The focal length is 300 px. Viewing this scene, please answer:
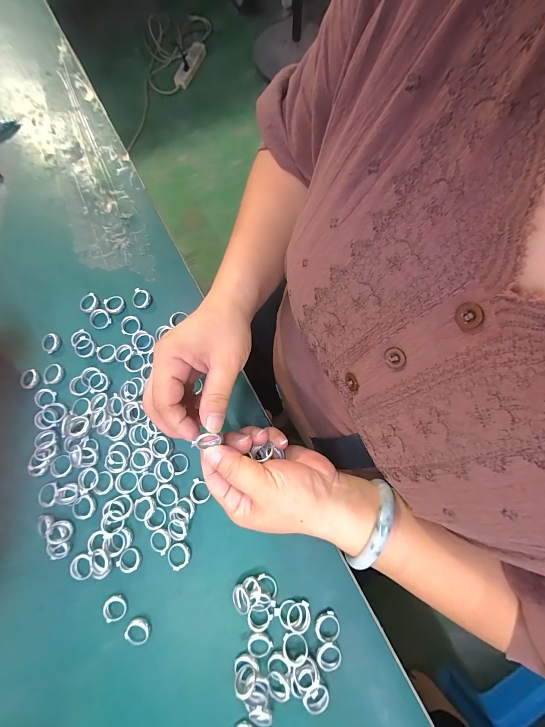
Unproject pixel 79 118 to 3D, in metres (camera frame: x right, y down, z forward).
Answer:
(-0.241, -0.305, 0.369)

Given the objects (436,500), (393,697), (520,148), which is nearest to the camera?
(520,148)

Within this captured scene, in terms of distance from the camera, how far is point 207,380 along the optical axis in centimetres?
22.1

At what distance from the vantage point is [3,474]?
0.981 feet

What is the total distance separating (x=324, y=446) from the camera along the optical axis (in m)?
0.308

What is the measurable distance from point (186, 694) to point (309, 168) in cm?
47.0

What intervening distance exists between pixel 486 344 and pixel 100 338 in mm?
340

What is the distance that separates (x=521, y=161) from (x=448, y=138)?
3.4 centimetres

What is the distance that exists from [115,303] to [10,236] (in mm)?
158

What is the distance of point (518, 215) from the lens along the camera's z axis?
0.125 m

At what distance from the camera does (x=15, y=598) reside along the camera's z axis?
0.277 meters

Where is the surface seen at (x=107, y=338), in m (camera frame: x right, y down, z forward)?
(-0.179, -0.028, 0.320)

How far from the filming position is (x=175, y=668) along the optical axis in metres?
0.262

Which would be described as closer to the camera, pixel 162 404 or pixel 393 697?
pixel 162 404

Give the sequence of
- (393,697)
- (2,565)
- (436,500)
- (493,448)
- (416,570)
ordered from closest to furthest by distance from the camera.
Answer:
(493,448) < (436,500) < (416,570) < (393,697) < (2,565)

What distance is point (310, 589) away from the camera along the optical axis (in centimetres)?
27.1

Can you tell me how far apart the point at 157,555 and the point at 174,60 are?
185.6 cm

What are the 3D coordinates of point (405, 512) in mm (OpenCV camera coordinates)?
(100, 112, 223)

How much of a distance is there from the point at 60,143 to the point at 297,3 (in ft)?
5.511

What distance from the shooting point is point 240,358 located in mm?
225

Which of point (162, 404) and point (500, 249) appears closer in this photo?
point (500, 249)

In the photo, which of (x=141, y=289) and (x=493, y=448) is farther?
(x=141, y=289)

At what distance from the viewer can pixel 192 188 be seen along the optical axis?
1.205 m
